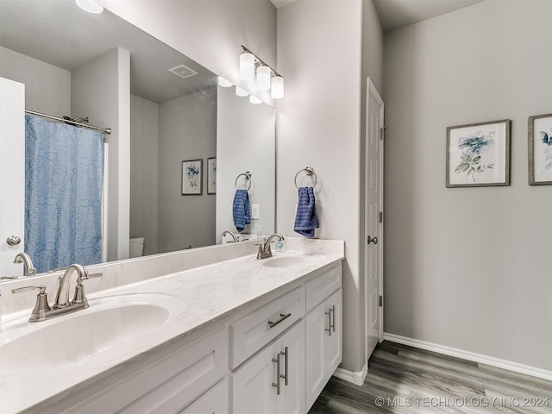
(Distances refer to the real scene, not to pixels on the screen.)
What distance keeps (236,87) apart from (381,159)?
1.36m

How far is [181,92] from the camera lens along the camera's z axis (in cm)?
153

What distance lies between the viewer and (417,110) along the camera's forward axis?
244 cm

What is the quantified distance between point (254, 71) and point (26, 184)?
62.8 inches

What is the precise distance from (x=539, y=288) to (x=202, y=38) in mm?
2739

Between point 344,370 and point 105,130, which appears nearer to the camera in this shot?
point 105,130

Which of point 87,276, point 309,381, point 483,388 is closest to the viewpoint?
point 87,276

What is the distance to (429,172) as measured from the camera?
7.84ft

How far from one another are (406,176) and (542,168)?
87 centimetres

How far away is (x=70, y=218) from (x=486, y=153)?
8.64 ft

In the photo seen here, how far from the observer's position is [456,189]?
7.49 ft

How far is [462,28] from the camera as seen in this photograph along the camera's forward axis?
2.27 metres

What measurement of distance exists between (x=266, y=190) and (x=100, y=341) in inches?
58.4

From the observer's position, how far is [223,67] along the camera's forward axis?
1.78 m

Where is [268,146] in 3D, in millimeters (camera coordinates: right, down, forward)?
(-57, -470, 2223)

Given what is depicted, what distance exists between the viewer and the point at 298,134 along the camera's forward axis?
2.18m

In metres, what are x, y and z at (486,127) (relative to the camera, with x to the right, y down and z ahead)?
(1.59, -0.60, 2.17)

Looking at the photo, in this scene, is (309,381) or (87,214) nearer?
(87,214)

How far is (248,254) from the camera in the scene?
2004 mm

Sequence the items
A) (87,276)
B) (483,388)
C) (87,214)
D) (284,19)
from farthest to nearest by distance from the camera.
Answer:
(284,19), (483,388), (87,214), (87,276)

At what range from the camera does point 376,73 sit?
2314 millimetres

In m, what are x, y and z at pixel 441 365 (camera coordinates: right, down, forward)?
(1.23, 1.18, 2.14)

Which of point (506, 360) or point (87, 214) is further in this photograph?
point (506, 360)
